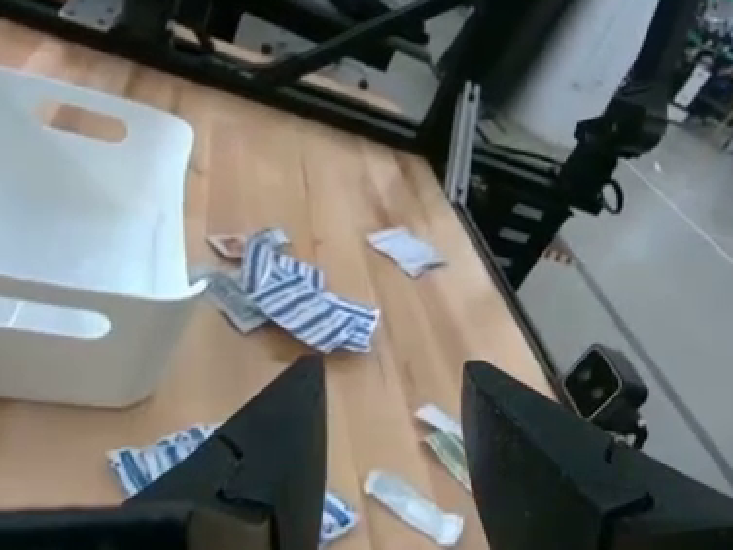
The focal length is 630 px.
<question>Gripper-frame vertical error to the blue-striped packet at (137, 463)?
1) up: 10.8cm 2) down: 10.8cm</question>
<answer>2</answer>
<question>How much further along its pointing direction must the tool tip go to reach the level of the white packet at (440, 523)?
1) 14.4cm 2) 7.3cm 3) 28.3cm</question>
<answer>1</answer>
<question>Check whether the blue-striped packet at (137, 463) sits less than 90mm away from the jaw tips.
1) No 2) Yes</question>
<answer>1</answer>
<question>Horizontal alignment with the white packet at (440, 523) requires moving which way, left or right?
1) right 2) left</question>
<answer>1</answer>
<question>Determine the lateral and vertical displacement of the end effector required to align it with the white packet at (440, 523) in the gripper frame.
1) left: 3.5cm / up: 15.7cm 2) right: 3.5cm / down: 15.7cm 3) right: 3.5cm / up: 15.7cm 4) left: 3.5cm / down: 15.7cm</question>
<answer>2</answer>
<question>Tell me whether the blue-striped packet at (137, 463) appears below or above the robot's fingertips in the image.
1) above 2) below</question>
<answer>2</answer>
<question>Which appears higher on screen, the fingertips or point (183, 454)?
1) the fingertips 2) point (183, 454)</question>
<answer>1</answer>
